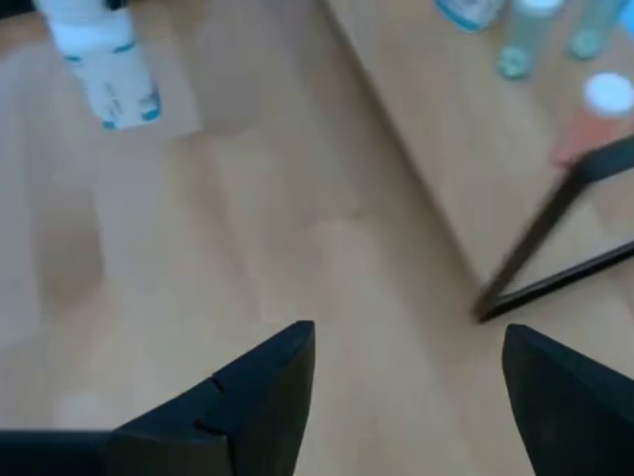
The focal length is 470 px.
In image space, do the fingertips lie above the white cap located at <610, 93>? no
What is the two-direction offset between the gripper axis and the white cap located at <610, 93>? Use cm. right by 12.1, up by 5.7
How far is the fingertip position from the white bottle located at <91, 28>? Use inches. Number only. 9.4
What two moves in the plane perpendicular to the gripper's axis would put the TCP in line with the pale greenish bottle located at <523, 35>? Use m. right by 0.090, up by 0.092
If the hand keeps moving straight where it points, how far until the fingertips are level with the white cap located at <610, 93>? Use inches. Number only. 6.9
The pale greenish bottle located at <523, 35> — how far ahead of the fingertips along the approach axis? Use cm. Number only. 23.8
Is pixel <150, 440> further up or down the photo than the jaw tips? down
